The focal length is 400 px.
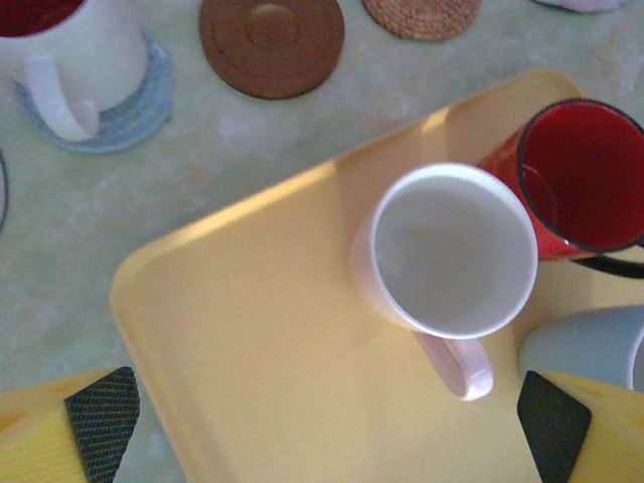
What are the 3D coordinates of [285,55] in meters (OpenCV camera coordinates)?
(-0.027, -0.138, 0.292)

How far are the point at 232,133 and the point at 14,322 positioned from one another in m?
0.187

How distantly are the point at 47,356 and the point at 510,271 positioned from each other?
0.276m

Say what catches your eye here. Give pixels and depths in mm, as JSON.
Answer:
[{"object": "light blue cup", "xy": [594, 347], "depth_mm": 203}, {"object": "bare brown coaster", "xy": [270, 41], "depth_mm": 295}, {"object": "pale pink-white cup", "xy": [453, 253], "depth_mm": 240}, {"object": "red cup", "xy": [584, 176], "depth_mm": 264}]

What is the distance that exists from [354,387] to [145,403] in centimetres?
13.4

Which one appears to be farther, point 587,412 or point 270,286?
point 270,286

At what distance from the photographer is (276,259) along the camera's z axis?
27.0 cm

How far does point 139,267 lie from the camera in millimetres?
255

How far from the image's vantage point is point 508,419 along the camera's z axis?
270 millimetres

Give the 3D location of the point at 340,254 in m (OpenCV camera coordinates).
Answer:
(0.013, 0.009, 0.276)

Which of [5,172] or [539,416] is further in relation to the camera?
[5,172]

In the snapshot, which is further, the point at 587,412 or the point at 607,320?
the point at 607,320

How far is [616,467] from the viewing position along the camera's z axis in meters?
0.068

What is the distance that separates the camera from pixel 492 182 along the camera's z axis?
0.188 m

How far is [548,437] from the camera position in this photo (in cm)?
8.5

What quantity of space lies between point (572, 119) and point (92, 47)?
28.0 cm

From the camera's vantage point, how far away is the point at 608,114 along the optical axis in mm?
226

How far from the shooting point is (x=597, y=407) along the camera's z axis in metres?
0.072
